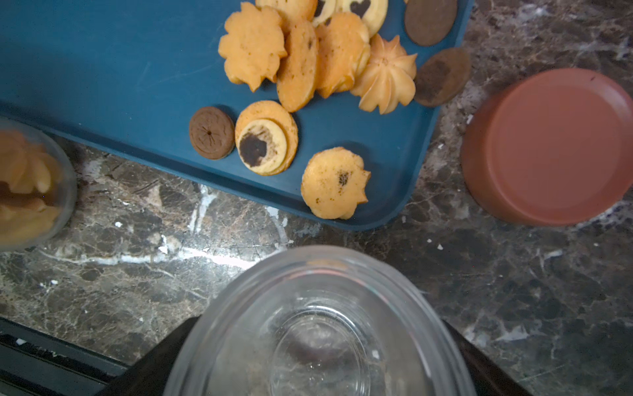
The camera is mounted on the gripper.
how much farther the point at (115, 372) is than the point at (515, 144) = 4.9 cm.
the point at (67, 150) z-depth = 16.7 cm.
spatial distance the point at (165, 40) to the point at (496, 15) = 21.7 cm.
